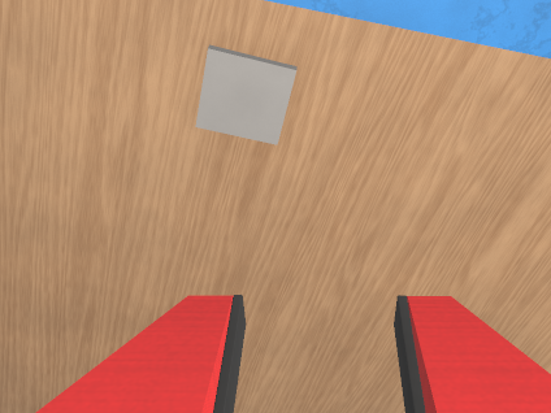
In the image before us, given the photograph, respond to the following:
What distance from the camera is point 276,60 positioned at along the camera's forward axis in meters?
0.336

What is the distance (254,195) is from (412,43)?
0.151m

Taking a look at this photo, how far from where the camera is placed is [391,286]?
445mm

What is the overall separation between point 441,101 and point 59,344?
38.0 centimetres

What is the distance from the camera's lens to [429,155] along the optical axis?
0.371 meters

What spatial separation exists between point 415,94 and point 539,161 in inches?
4.17

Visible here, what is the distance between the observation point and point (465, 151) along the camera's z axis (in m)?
0.368

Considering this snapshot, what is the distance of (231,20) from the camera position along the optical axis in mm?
323

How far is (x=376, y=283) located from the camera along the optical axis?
0.444m

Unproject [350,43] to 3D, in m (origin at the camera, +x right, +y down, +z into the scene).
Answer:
(0.045, -0.098, 0.328)

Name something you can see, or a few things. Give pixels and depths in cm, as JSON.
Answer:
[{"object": "tile", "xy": [244, 95], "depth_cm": 34.5}]

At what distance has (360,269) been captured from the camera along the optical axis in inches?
17.14

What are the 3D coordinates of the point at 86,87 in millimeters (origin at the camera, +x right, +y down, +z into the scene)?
(-117, -74, 354)

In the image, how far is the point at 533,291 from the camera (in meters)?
0.443

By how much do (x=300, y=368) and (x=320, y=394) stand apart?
1.73 inches
